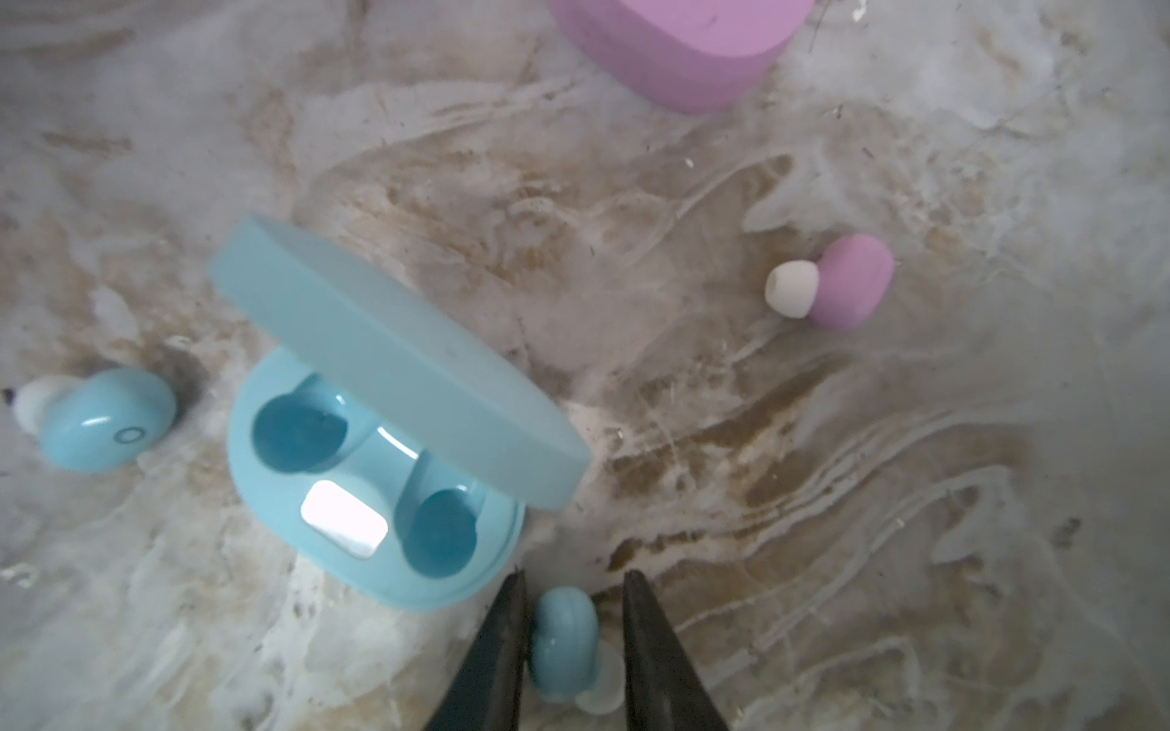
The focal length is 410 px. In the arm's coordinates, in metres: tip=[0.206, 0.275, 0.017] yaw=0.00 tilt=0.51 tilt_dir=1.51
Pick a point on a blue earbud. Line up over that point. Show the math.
Blue earbud: at (564, 638)
Where the gripper would land: (570, 595)
Gap right in the image ≈ -0.002 m
Gap up in the image ≈ -0.004 m
Image right, in the arm's axes = (cos(yaw), sin(yaw)) = (cos(0.00), sin(0.00)) = (1.000, 0.000)
Image up, in the arm's axes = (-sin(yaw), cos(yaw)) = (0.000, 1.000)
Move = gap right * image right + gap up * image up = -0.002 * (1.000, 0.000) + (-0.004) * (0.000, 1.000) = (-0.002, -0.004) m
Target = tip + move = (0.206, 0.275) + (-0.002, -0.004) = (0.204, 0.271) m
Distance to move = sqrt((-0.002)^2 + (-0.004)^2) = 0.004 m
Lined up before moving (within 0.02 m)? 0.004 < 0.02, so yes
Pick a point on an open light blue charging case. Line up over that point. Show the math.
Open light blue charging case: at (354, 506)
Where the gripper would land: (570, 595)
Gap right in the image ≈ -0.041 m
Gap up in the image ≈ 0.025 m
Image right, in the arm's axes = (cos(yaw), sin(yaw)) = (cos(0.00), sin(0.00)) = (1.000, 0.000)
Image up, in the arm's axes = (-sin(yaw), cos(yaw)) = (0.000, 1.000)
Move = gap right * image right + gap up * image up = -0.041 * (1.000, 0.000) + 0.025 * (0.000, 1.000) = (-0.041, 0.025) m
Target = tip + move = (0.206, 0.275) + (-0.041, 0.025) = (0.165, 0.300) m
Distance to move = sqrt((-0.041)^2 + 0.025^2) = 0.048 m
Lined up before moving (within 0.02 m)? 0.048 >= 0.02, so no
